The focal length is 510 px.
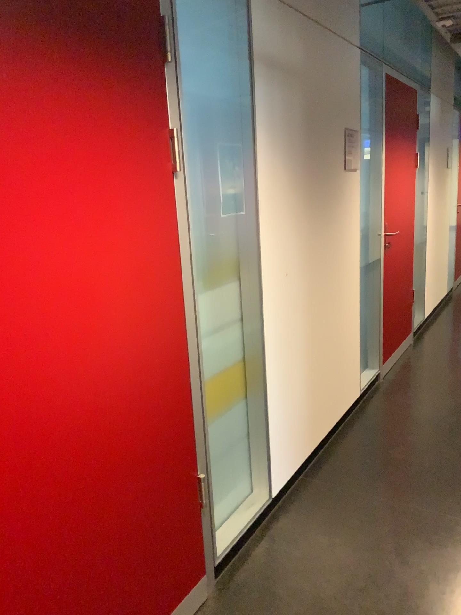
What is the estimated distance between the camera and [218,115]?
1.88 metres

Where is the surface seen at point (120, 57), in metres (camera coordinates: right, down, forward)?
(-0.28, -0.63, 1.32)

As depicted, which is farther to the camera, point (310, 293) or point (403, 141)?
point (403, 141)

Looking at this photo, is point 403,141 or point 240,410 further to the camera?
point 403,141

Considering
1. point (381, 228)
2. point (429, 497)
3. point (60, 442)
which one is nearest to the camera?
point (60, 442)

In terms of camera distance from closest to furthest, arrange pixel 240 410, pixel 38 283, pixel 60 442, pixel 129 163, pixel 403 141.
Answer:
1. pixel 38 283
2. pixel 60 442
3. pixel 129 163
4. pixel 240 410
5. pixel 403 141

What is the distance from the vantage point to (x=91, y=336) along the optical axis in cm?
131

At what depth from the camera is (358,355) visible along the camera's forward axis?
127 inches

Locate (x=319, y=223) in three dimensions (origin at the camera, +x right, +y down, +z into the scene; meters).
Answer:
(0.45, -0.39, 2.56)

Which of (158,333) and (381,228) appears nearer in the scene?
(158,333)

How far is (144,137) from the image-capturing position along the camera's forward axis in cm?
142

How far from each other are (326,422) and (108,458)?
5.76 feet

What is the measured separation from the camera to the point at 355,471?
2.58 metres

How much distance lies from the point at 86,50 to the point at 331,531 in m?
1.98

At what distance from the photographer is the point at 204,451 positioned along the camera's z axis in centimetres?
178

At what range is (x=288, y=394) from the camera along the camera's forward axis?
233 centimetres

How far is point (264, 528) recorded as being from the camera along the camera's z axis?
86.9 inches

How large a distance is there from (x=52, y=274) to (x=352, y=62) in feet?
7.56

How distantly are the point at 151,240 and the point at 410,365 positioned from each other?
3.10 m

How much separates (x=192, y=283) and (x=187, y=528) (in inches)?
33.0

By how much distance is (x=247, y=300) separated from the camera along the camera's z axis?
212 cm

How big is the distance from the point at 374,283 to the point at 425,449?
1.13m

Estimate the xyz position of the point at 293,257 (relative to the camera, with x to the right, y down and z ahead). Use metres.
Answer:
(0.28, -0.19, 2.27)
